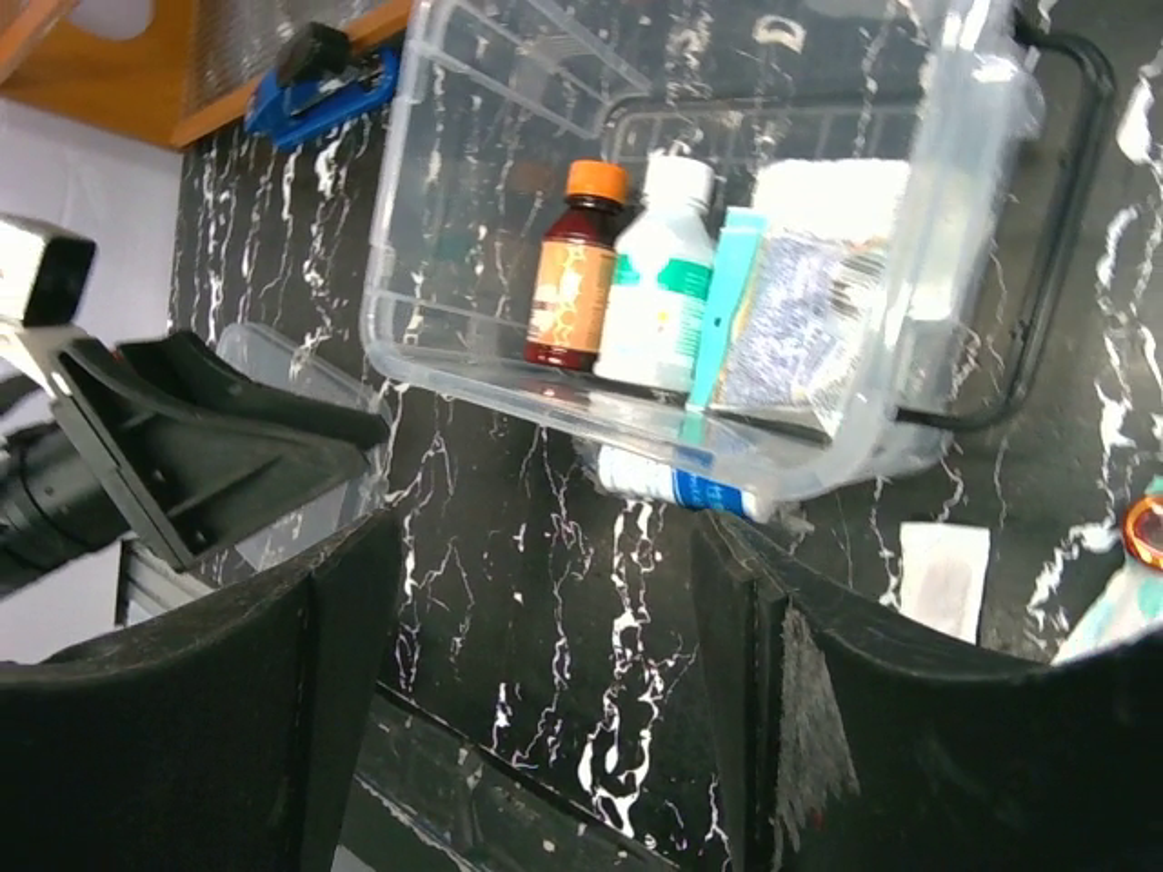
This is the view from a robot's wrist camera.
Does the white bottle located at (x=651, y=326) have a width smaller than 1.8cm? Answer in JSON. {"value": false}
how far and which way, in camera directions (left/right, up/down, forward/back), is the brown bottle located at (x=575, y=273) from the white bottle located at (x=651, y=326)? (Unit: cm) Positive means left and up and forward. Answer in JSON. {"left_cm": 3.3, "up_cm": 2.9, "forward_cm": 2.7}
